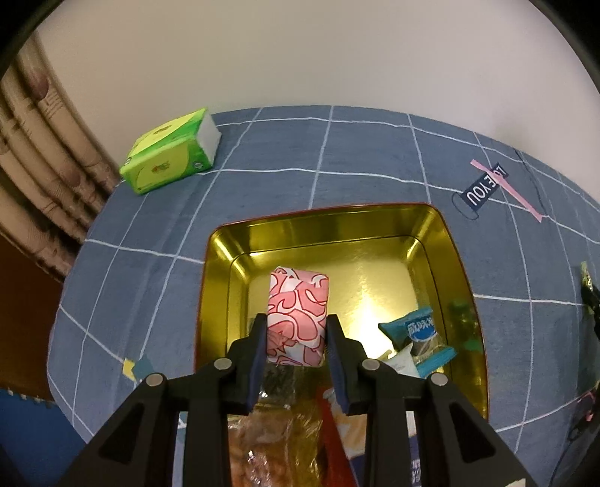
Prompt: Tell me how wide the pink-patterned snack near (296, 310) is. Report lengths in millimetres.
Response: 30 millimetres

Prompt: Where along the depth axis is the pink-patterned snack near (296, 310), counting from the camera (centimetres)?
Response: 11.4 centimetres

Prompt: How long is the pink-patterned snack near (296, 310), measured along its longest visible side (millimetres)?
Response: 50 millimetres

